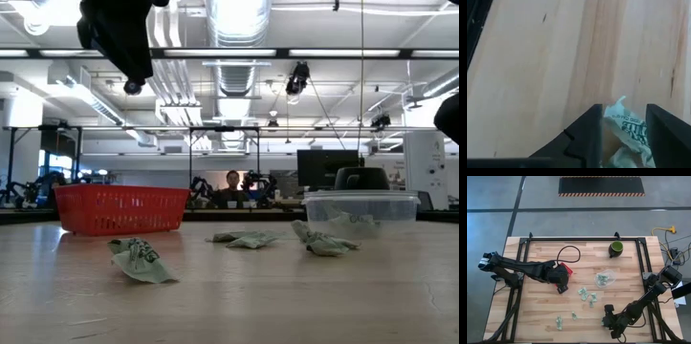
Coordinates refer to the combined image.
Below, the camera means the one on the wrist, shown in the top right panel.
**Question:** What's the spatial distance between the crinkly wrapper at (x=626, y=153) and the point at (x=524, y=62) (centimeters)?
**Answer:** Approximately 8.6 cm.

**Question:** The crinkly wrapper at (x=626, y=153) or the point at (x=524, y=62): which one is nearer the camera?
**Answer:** Should be the crinkly wrapper at (x=626, y=153).

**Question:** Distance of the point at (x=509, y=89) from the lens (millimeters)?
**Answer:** About 144 mm.

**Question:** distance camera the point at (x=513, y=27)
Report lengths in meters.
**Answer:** Somewhere near 0.157 m.

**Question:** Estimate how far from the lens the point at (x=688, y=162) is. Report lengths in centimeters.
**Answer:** 6.2 cm.

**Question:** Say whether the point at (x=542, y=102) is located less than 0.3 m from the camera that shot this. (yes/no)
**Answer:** yes

